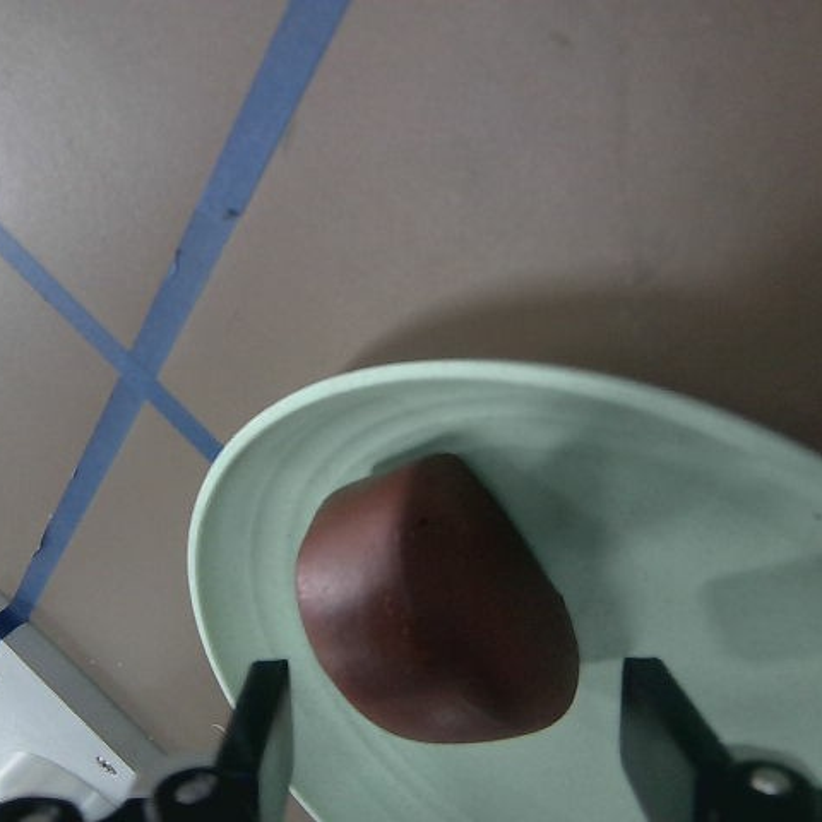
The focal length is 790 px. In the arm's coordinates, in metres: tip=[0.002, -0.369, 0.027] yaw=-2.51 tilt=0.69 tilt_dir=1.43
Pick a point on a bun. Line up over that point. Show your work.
Bun: pixel (439, 624)
Where the gripper would land: (452, 698)
Offset right in the picture: about -0.001 m
Offset up in the picture: about 0.024 m
Picture right, in the arm's axes = (cos(yaw), sin(yaw)) = (cos(-2.51), sin(-2.51)) = (-0.807, -0.590)
Picture up, in the arm's axes = (-sin(yaw), cos(yaw)) = (0.590, -0.807)
Move = offset right * picture right + offset up * picture up = -0.001 * (-0.807, -0.590) + 0.024 * (0.590, -0.807) = (0.015, -0.019) m
New position = tip + move = (0.002, -0.369) + (0.015, -0.019) = (0.017, -0.388) m
Distance to move = sqrt(0.015^2 + (-0.019)^2) = 0.024 m
Lined up before the move (within 0.02 m)? 0.024 >= 0.02, so no
